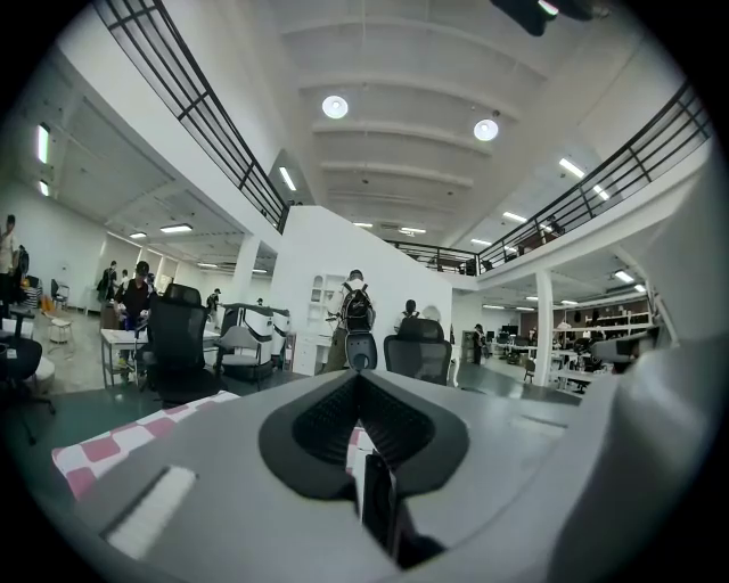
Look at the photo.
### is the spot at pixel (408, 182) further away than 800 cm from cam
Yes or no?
no

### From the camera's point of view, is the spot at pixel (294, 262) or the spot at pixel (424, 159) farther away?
the spot at pixel (424, 159)

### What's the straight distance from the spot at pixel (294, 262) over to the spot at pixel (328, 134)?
443 cm

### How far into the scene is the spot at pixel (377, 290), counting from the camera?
352 cm

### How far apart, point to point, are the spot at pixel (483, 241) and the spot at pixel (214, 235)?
1042 cm

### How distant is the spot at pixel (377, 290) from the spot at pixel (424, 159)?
496 cm

